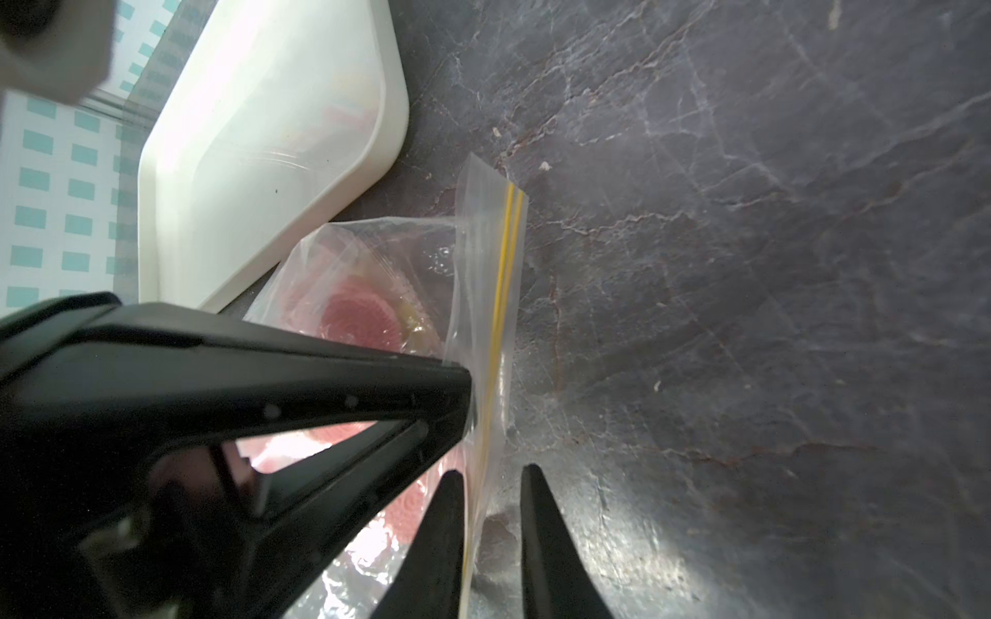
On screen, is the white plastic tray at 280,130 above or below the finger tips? above
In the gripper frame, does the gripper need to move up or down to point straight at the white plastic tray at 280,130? up
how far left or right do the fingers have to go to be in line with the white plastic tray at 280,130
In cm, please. left: 15.8 cm
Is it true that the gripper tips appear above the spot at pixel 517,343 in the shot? no
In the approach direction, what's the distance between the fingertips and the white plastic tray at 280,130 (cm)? around 22.4 cm
